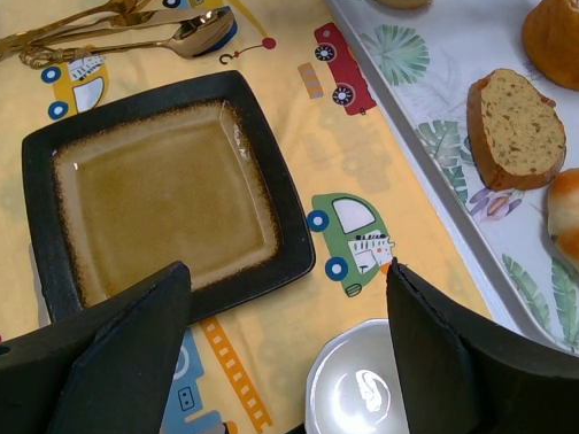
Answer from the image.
distance camera the white mug located at 381,407 -> 12 inches
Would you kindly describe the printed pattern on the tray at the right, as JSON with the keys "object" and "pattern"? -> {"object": "tray", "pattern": "leaves"}
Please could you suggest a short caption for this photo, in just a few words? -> Tableware and bread on a table
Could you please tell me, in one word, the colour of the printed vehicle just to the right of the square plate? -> Green
Roughly how far is the dark square plate located at 157,194 from the white mug located at 381,407 in the actual scene? -> 9 inches
whats closer to the camera the spot at pixel 236,15 or the dark square plate located at 157,194 -> The dark square plate located at 157,194
